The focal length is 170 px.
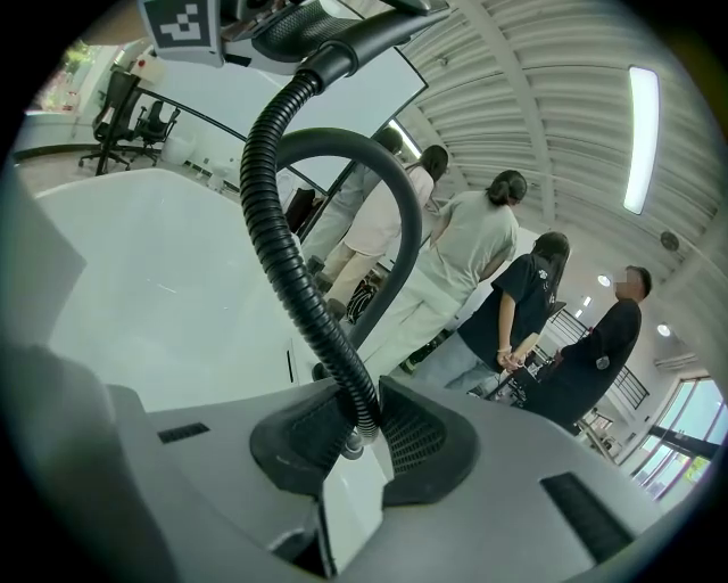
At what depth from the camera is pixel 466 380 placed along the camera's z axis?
30.35 inches

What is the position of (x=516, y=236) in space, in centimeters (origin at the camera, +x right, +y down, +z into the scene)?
(69.6, -27.6, 62.8)

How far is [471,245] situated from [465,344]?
0.45 m

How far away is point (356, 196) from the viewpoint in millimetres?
1087

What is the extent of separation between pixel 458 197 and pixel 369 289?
1120 millimetres

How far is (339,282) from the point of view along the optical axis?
1.15 m

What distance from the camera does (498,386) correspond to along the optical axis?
58.42 inches

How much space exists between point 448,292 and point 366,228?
0.60 m

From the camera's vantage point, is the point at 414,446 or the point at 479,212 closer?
the point at 414,446

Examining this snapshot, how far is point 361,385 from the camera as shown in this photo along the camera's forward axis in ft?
0.27

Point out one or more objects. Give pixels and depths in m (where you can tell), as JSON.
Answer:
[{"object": "tub", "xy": [149, 285]}, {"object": "hose", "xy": [284, 227], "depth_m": 0.053}]

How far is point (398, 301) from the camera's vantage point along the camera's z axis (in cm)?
84.2

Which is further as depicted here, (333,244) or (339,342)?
(333,244)

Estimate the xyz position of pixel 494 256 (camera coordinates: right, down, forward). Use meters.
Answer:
(0.590, -0.181, 0.686)

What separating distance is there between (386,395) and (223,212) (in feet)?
2.49

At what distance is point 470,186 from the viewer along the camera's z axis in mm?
2632

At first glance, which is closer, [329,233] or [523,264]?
[523,264]

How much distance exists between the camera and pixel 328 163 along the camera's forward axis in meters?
0.68
